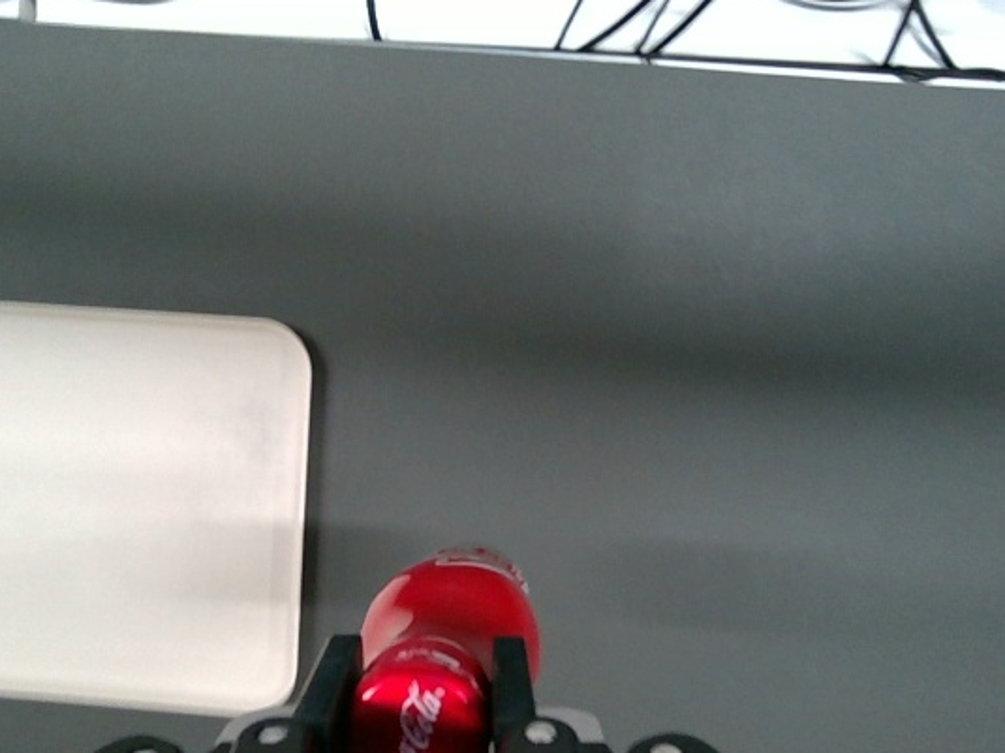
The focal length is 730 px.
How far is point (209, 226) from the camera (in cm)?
47.4
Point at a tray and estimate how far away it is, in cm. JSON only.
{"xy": [61, 502], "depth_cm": 49.1}
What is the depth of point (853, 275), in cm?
46.4
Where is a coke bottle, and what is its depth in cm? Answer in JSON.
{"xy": [438, 673], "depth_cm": 13.2}
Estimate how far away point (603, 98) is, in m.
0.459
